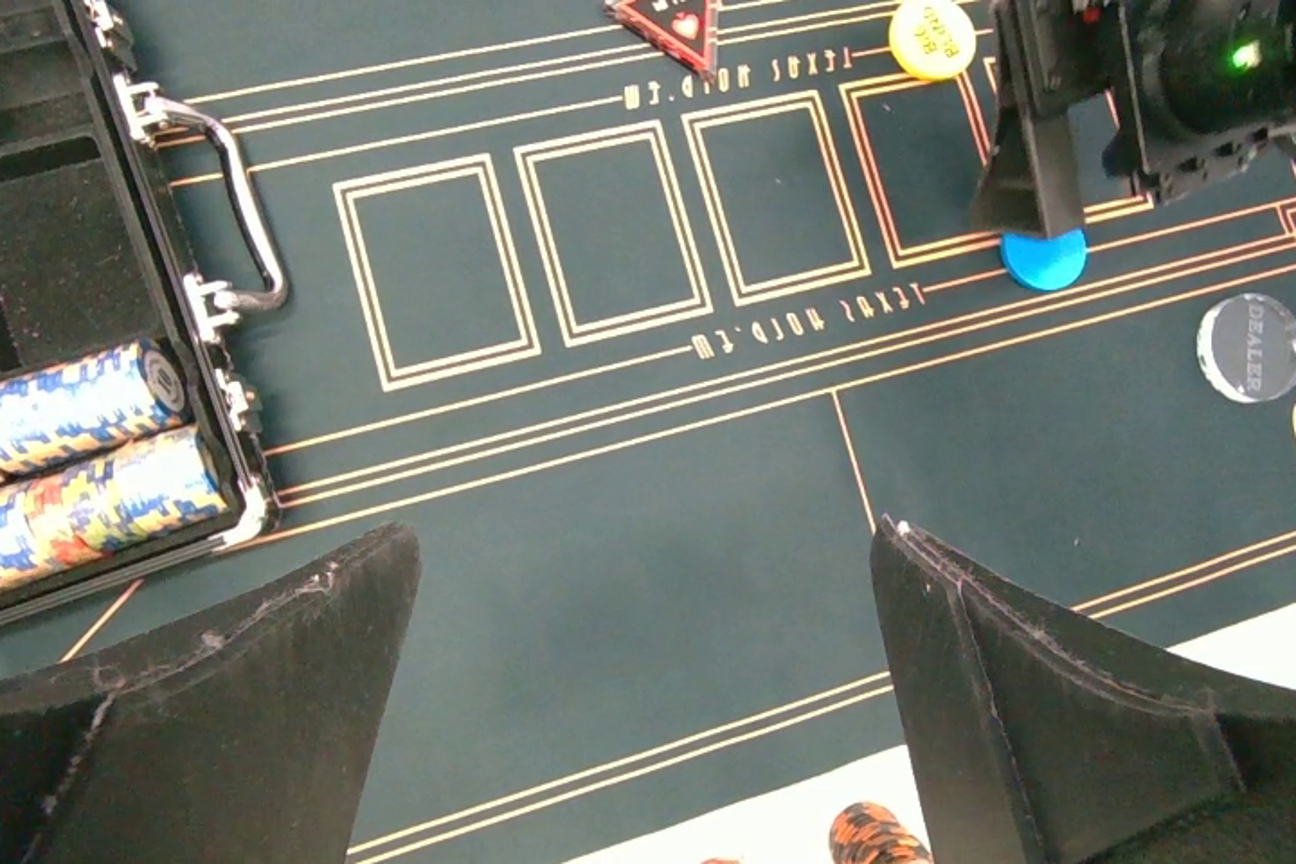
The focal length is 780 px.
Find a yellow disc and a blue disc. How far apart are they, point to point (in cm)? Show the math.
Yellow disc: pixel (915, 49), depth ≈ 43.8 cm
Blue disc: pixel (1046, 261), depth ≈ 43.5 cm
Difference in the image plane ≈ 14.1 cm
Depth difference = 43.8 - 43.5 = 0.3 cm
Straight-line distance = √(difference in the image plane² + depth difference²) = √(14.1² + 0.3²) = 14.1 cm
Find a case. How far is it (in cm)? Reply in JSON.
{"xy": [56, 265], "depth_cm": 35.7}
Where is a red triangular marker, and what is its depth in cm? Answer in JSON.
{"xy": [675, 35], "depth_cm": 41.6}
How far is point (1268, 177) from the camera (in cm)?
47.0
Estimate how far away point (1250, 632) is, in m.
0.439
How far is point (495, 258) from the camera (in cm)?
39.6
